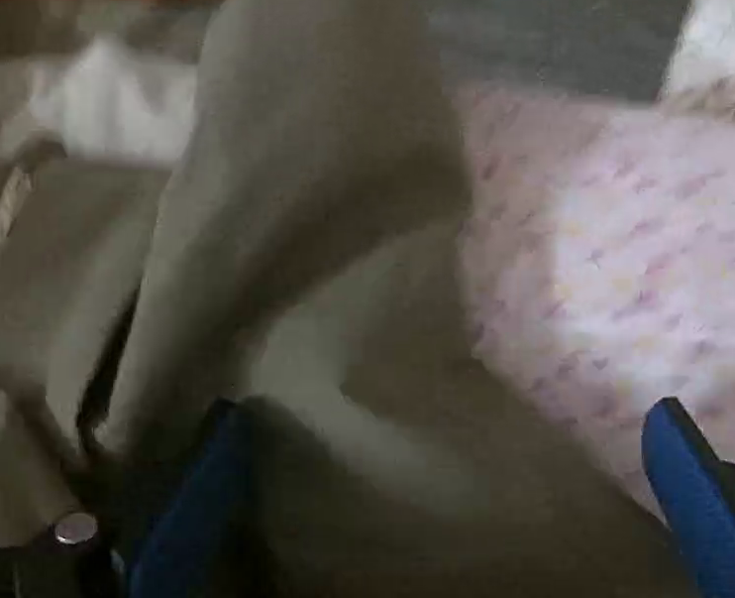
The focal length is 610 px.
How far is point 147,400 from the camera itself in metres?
0.123

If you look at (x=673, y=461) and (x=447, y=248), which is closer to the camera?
(x=673, y=461)

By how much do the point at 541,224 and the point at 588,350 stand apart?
36mm

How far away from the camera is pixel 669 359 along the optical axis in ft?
0.435

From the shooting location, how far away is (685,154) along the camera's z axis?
152 mm

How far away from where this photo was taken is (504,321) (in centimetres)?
14.4

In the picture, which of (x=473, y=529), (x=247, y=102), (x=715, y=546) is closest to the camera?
(x=715, y=546)

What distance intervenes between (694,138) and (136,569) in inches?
6.69

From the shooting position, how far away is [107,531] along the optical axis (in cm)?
7.7

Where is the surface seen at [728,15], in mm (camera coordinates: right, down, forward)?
(159, -125, 217)

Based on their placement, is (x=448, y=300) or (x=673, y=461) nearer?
(x=673, y=461)

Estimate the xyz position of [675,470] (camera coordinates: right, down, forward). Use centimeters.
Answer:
(5.2, 3.1, 9.4)

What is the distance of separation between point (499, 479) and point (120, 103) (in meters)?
0.152

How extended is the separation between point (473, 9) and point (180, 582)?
1281 millimetres

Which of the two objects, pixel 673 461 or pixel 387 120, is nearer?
pixel 673 461

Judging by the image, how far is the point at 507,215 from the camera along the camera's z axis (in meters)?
0.154

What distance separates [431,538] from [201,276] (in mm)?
69

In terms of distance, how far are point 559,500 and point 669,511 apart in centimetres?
2.3

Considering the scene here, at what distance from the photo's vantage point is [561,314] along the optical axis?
5.60 inches

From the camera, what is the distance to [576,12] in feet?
3.697

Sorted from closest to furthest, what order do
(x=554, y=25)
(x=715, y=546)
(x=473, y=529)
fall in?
(x=715, y=546)
(x=473, y=529)
(x=554, y=25)

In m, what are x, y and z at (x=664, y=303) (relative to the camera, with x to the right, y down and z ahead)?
(0.072, 0.002, 0.138)

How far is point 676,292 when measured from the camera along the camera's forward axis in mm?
138
